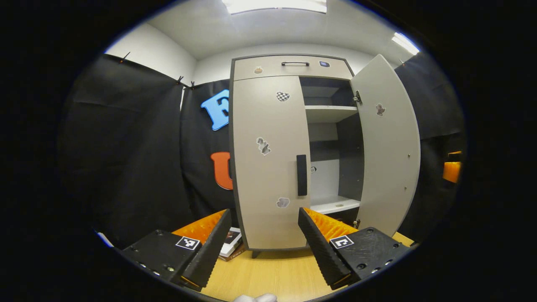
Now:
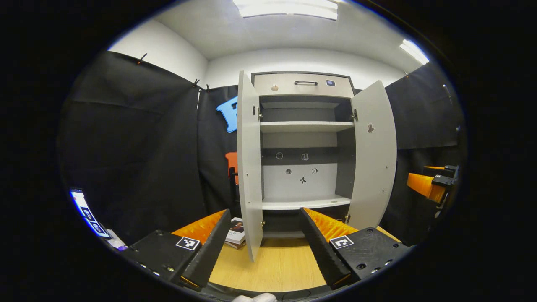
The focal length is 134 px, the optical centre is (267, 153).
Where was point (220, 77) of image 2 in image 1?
[208, 75]
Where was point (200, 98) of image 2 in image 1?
[184, 96]
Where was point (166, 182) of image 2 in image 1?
[150, 187]
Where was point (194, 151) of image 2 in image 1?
[178, 152]
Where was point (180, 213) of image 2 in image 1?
[169, 221]
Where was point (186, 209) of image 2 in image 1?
[175, 217]
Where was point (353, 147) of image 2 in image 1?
[355, 138]
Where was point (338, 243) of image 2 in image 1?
on the gripper
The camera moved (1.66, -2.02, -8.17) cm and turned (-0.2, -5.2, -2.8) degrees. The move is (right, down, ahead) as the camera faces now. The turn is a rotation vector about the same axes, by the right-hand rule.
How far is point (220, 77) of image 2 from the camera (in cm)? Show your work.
Match in image 1: (208, 75)
Lens distortion: too large to triangulate
Estimated depth ~ 123.6 cm
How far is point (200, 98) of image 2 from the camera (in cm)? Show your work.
Match in image 1: (184, 96)
Lens distortion: too large to triangulate
Estimated depth ~ 98.6 cm
